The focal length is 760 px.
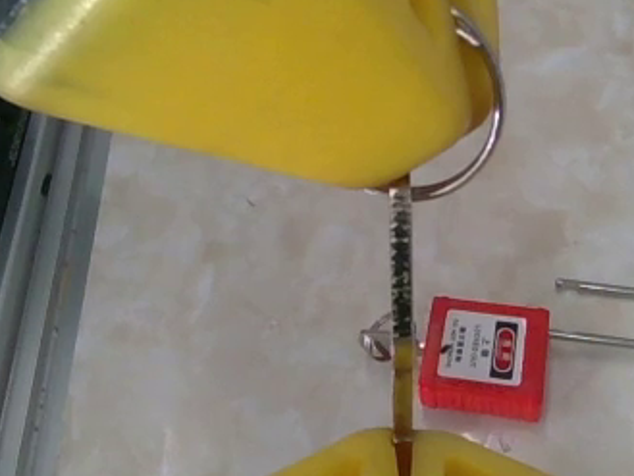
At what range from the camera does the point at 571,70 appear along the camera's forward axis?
368 mm

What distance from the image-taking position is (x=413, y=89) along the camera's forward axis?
6.4 cm

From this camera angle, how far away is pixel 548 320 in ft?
0.921

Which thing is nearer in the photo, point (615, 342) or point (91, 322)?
point (615, 342)

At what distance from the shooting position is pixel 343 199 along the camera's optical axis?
1.164ft

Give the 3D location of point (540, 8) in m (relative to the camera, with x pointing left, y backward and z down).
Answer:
(-0.122, -0.397, -0.125)

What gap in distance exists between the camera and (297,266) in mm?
340

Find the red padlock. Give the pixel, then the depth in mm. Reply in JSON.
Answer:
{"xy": [484, 353], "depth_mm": 277}

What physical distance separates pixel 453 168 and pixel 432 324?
0.093 metres

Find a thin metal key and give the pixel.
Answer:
(399, 257)

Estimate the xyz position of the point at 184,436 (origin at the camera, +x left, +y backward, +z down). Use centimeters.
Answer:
(5.1, -30.9, 7.7)

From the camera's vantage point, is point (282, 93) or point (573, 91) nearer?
point (282, 93)

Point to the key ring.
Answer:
(476, 126)

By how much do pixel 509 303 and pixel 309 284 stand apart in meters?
0.086

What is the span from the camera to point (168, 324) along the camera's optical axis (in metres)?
0.339

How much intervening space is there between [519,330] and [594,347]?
0.117 ft

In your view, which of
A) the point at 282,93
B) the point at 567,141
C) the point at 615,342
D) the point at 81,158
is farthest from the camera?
the point at 81,158

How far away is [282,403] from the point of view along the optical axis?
307 millimetres

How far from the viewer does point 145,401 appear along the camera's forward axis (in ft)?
1.054
